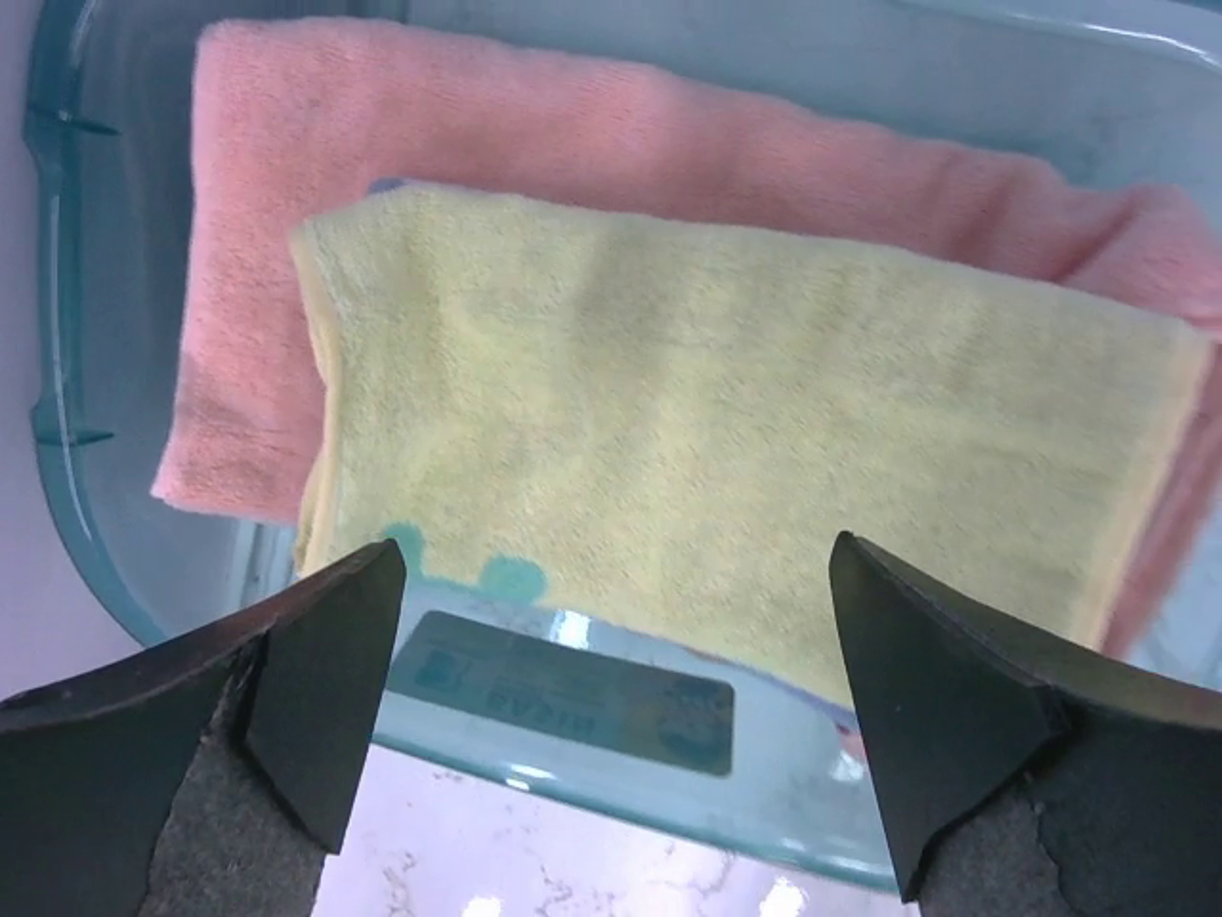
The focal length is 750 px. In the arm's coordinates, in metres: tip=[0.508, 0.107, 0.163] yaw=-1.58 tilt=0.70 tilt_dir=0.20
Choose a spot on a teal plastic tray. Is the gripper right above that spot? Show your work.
Teal plastic tray: at (632, 765)
Spot straight below the gripper: (662, 471)
Error right in the image: about -0.009 m
Error up in the image: about -0.098 m
Image right, in the arm's axes = (cos(yaw), sin(yaw)) = (cos(-1.58), sin(-1.58)) = (-0.009, -1.000)
Image up, in the arm's axes = (-sin(yaw), cos(yaw)) = (1.000, -0.009)
Move = error right * image right + error up * image up = -0.009 * (-0.009, -1.000) + (-0.098) * (1.000, -0.009) = (-0.098, 0.010) m
New position = tip + move = (0.508, 0.107) + (-0.098, 0.010) = (0.410, 0.117) m
Length of the move = sqrt((-0.098)^2 + 0.010^2) = 0.099 m
Lined up (within 0.02 m)? 0.099 >= 0.02, so no
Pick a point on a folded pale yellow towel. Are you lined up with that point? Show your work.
Folded pale yellow towel: at (745, 438)
Spot straight below the gripper: (662, 471)
Error right in the image: about 0.024 m
Error up in the image: about 0.011 m
Image right, in the arm's axes = (cos(yaw), sin(yaw)) = (cos(-1.58), sin(-1.58)) = (-0.009, -1.000)
Image up, in the arm's axes = (-sin(yaw), cos(yaw)) = (1.000, -0.009)
Move = error right * image right + error up * image up = 0.024 * (-0.009, -1.000) + 0.011 * (1.000, -0.009) = (0.011, -0.024) m
New position = tip + move = (0.508, 0.107) + (0.011, -0.024) = (0.519, 0.083) m
Length of the move = sqrt(0.011^2 + (-0.024)^2) = 0.026 m
Lined up (within 0.02 m)? 0.026 >= 0.02, so no
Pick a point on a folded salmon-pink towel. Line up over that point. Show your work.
Folded salmon-pink towel: at (573, 134)
Spot straight below the gripper: (662, 471)
Error right in the image: about -0.033 m
Error up in the image: about 0.103 m
Image right, in the arm's axes = (cos(yaw), sin(yaw)) = (cos(-1.58), sin(-1.58)) = (-0.009, -1.000)
Image up, in the arm's axes = (-sin(yaw), cos(yaw)) = (1.000, -0.009)
Move = error right * image right + error up * image up = -0.033 * (-0.009, -1.000) + 0.103 * (1.000, -0.009) = (0.103, 0.032) m
New position = tip + move = (0.508, 0.107) + (0.103, 0.032) = (0.611, 0.139) m
Length of the move = sqrt(0.103^2 + 0.032^2) = 0.108 m
Lined up before the move (within 0.02 m)? 0.108 >= 0.02, so no
